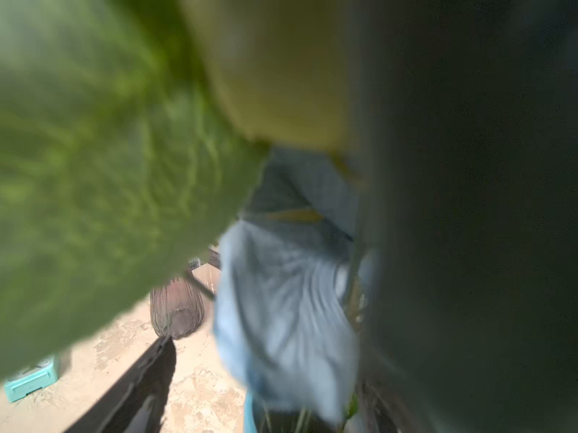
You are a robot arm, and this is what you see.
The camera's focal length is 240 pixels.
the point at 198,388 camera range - 14.5 inches
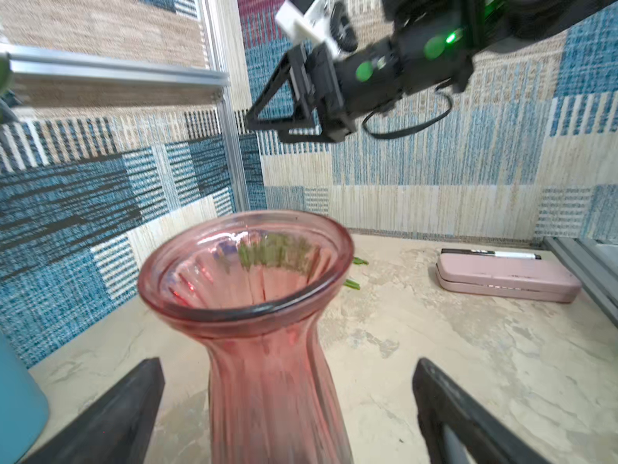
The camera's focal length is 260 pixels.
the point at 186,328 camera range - 3.4 inches
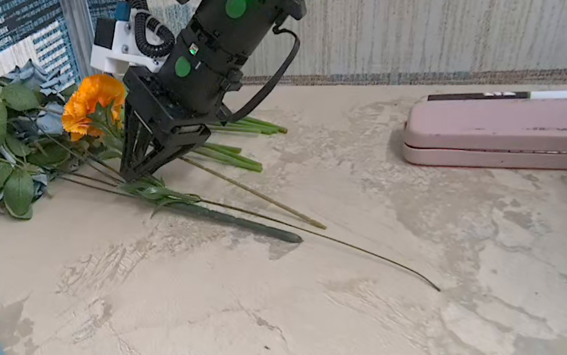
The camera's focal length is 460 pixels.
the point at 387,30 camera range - 27.4 inches
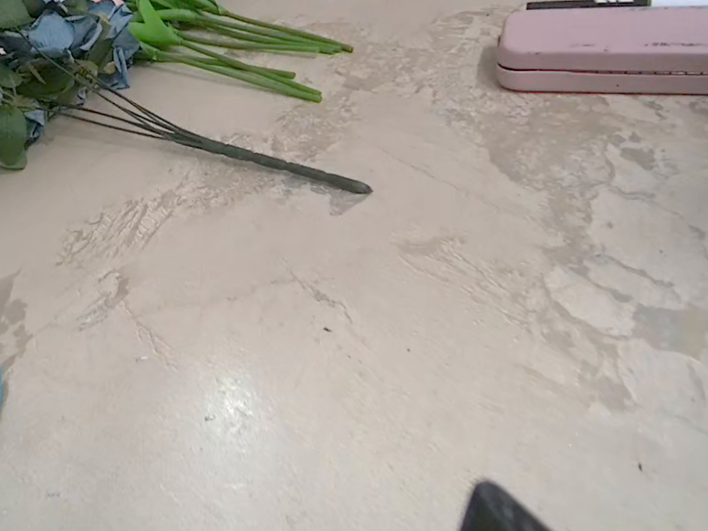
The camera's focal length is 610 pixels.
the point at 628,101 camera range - 18.7 inches
